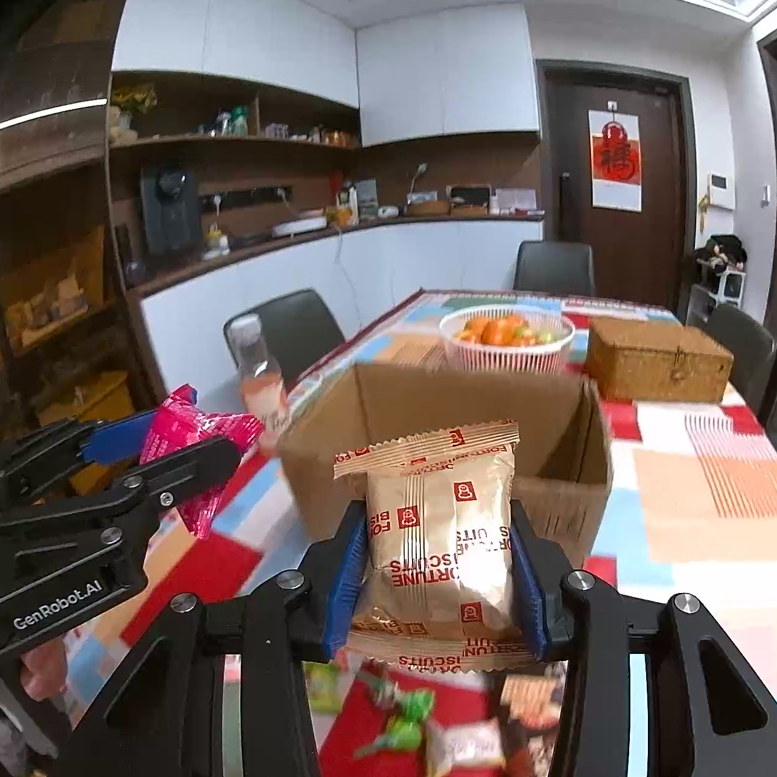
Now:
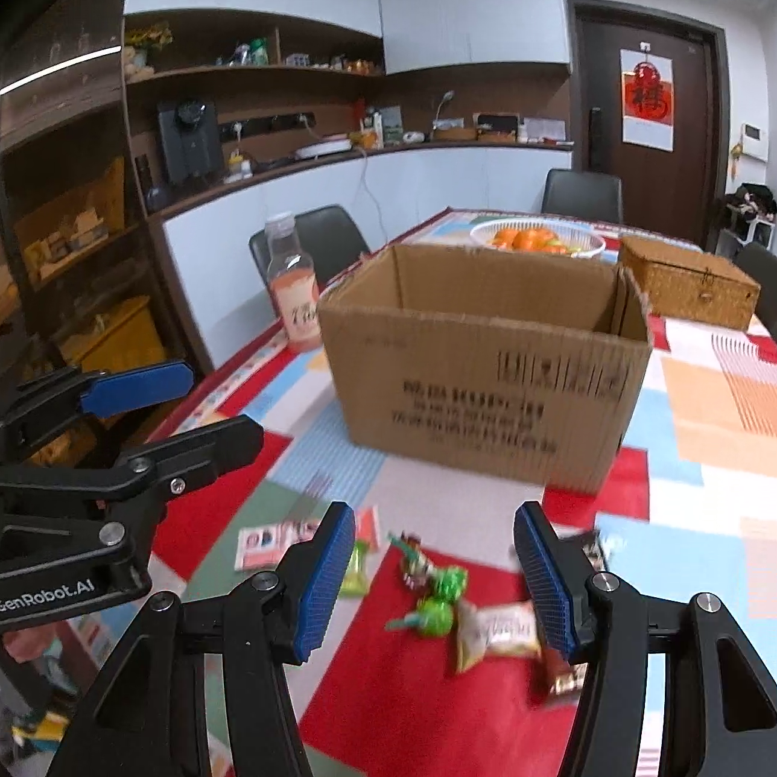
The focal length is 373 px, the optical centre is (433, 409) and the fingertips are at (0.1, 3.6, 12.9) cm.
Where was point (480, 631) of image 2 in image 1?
[446, 750]
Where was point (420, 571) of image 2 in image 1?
[388, 698]
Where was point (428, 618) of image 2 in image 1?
[397, 737]
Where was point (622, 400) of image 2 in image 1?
[581, 538]
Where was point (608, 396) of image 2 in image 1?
[567, 536]
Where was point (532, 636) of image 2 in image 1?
[496, 751]
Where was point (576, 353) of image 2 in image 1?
[531, 501]
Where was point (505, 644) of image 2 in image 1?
[470, 761]
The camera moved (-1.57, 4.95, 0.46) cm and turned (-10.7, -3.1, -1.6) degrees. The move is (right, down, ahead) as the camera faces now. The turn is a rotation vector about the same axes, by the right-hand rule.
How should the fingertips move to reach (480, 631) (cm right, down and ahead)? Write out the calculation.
Match in image 1: (446, 750)
Lens distortion: too large to triangulate
Estimated depth ≈ 19.0 cm
Right of the camera ≈ 2.8 cm
Down from the camera ≈ 13.0 cm
From the fingertips = (right, down, depth) - fingertips = (2.8, 13.0, 19.0) - (0.1, 3.6, 12.9) = (2.7, 9.4, 6.1) cm
Between the fingers? no
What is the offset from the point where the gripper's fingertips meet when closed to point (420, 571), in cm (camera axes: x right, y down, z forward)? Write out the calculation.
Match in image 1: (388, 698)
Lens distortion: too large to triangulate
Estimated depth ≈ 23.0 cm
Right of the camera ≈ -0.8 cm
Down from the camera ≈ 10.7 cm
From the fingertips = (right, down, depth) - fingertips = (-0.8, 10.7, 23.0) - (0.1, 3.6, 12.9) = (-0.9, 7.1, 10.1) cm
Between the fingers? no
